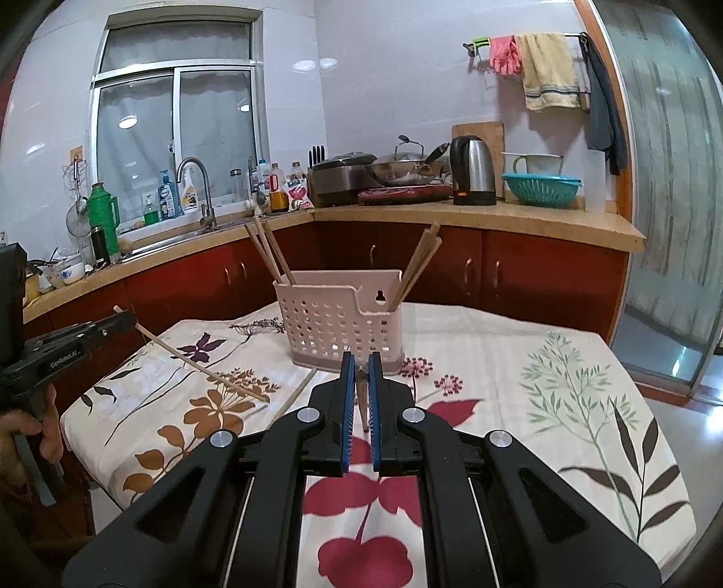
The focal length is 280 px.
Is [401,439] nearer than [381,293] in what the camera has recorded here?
Yes

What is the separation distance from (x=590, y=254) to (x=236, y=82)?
2.057 meters

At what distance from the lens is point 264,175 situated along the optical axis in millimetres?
1358

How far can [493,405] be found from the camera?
1.028ft

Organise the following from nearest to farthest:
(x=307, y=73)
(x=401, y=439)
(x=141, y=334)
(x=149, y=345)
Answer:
(x=401, y=439), (x=149, y=345), (x=141, y=334), (x=307, y=73)

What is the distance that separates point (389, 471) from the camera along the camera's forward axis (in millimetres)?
66

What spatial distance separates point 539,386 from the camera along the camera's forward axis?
1.066 feet

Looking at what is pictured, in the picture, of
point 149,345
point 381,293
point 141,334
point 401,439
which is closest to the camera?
point 401,439

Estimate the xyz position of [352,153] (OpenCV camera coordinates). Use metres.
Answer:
(-0.047, -0.671, 1.234)

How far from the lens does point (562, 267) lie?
0.519m

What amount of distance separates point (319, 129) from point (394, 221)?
126.2cm

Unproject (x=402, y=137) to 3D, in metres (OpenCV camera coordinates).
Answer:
(0.160, -0.610, 0.978)

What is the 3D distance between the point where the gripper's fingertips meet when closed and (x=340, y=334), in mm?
271

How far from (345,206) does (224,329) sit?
2.593 ft

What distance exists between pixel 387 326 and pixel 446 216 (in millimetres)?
442

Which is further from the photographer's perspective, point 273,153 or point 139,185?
point 273,153

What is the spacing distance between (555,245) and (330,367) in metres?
0.543

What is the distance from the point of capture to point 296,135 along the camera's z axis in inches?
60.82

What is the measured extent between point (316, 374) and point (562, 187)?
0.868 meters

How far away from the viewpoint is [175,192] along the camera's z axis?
1141mm

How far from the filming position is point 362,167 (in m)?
1.160

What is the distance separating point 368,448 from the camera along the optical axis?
0.927ft

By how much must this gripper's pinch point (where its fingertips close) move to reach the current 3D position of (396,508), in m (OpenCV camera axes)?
(0.031, 0.170, 0.077)

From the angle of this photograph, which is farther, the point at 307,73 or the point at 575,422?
the point at 307,73

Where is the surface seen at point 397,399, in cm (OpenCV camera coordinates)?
(1.2, 3.7, 9.0)

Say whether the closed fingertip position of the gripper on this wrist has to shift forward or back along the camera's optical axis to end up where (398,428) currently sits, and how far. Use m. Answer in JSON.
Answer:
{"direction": "back", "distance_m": 0.053}

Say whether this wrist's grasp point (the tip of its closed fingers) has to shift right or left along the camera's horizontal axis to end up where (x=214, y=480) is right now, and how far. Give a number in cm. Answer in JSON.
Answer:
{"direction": "left", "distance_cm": 3.7}
